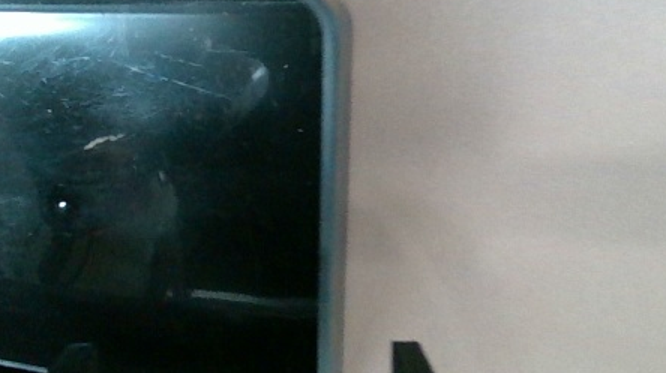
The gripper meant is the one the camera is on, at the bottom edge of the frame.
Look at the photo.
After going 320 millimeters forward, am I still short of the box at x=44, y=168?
No

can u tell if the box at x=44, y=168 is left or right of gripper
left

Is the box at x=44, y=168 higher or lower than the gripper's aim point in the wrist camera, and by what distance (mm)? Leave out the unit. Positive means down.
-33

